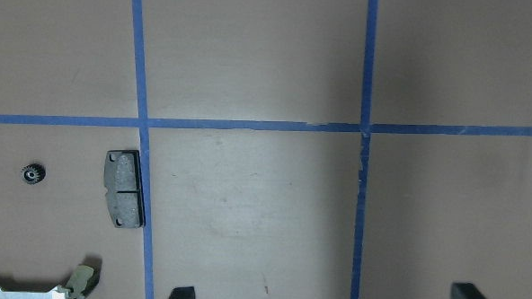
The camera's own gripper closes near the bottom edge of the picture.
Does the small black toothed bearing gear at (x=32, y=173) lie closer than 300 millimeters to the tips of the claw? no
